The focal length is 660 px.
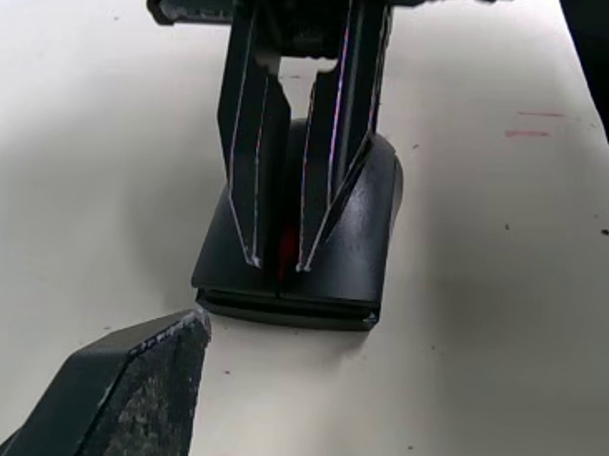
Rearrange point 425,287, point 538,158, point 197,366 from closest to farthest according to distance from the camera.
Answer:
point 197,366 → point 425,287 → point 538,158

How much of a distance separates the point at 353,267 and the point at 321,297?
1.5 cm

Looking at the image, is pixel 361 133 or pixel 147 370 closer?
pixel 147 370

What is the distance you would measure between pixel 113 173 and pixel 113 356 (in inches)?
8.51

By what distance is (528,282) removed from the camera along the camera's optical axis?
21.7 centimetres

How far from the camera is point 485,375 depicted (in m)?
0.186

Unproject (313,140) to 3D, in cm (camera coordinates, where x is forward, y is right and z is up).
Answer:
(18.0, 0.3, 2.3)

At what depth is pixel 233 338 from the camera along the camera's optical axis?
20.3 centimetres

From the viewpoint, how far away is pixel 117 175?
11.02 inches

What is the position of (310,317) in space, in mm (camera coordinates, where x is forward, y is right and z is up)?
(200, 2, -27)

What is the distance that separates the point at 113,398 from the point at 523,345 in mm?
153

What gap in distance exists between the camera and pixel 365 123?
0.180 meters

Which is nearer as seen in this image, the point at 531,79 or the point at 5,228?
the point at 5,228

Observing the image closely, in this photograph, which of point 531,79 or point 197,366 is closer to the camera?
point 197,366

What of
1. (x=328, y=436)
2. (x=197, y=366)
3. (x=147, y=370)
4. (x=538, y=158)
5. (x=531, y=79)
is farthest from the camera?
(x=531, y=79)

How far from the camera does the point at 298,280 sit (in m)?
0.200

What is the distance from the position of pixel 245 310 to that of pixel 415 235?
72mm

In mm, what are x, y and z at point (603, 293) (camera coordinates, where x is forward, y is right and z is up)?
(211, 100, -22)

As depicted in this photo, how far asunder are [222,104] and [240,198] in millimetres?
27

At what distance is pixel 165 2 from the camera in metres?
0.233

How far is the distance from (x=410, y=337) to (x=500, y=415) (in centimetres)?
3.7

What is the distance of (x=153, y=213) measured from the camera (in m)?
0.256

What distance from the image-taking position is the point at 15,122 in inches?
12.68
